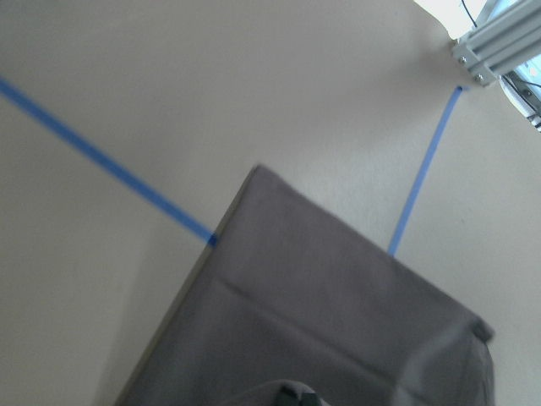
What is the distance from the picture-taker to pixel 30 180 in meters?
0.277

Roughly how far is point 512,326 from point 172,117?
43.0cm

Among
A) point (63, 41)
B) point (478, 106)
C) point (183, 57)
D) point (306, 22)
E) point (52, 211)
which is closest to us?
point (52, 211)

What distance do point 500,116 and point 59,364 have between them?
0.563m

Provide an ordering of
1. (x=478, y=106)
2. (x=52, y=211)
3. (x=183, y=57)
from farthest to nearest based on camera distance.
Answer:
1. (x=478, y=106)
2. (x=183, y=57)
3. (x=52, y=211)

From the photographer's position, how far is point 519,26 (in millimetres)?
434

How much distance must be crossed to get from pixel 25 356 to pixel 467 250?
0.425 meters

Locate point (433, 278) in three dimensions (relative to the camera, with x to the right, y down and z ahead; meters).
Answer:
(0.170, 0.077, 0.411)

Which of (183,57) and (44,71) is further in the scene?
(183,57)

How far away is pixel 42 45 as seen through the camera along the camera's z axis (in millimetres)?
301

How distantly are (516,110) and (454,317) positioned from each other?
31.7 cm

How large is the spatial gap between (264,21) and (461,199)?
0.295 metres

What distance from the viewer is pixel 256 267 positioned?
332mm

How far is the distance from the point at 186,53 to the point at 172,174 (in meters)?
0.114

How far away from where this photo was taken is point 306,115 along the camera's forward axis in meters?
0.389

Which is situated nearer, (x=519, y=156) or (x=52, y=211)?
(x=52, y=211)

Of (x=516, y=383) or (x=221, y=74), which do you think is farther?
(x=516, y=383)

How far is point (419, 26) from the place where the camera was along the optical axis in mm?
491

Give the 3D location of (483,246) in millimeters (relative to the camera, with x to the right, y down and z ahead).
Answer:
(246, 48, 454)

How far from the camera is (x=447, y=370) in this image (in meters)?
0.391

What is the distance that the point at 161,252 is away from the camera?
302 mm

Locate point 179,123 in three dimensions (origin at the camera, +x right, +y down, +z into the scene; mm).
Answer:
(-77, -69, 332)

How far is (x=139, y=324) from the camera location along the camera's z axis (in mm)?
285
